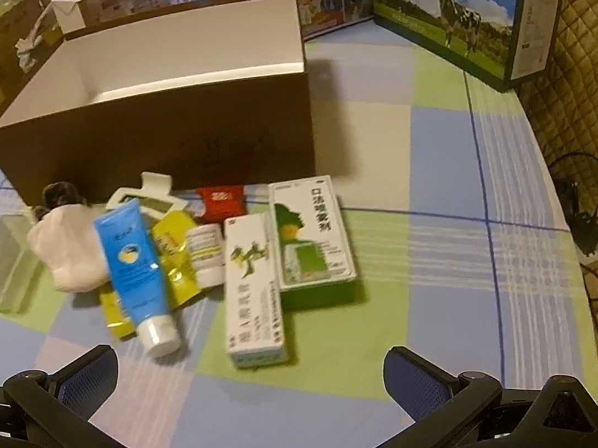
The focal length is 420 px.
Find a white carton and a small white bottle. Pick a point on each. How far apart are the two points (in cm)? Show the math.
White carton: at (255, 331), depth ≈ 28.4 cm
Small white bottle: at (203, 241), depth ≈ 32.4 cm
Offset across the image ≈ 7.5 cm
Depth offset = 32.4 − 28.4 = 4.0 cm
Distance = √(offset across the image² + depth offset²) = √(7.5² + 4.0²) = 8.5 cm
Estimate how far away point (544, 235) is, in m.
0.318
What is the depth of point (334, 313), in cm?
31.2
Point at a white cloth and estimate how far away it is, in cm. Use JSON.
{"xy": [65, 241], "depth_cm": 34.0}
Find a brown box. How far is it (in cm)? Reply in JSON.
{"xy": [197, 91], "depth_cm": 32.5}
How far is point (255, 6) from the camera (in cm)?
47.9
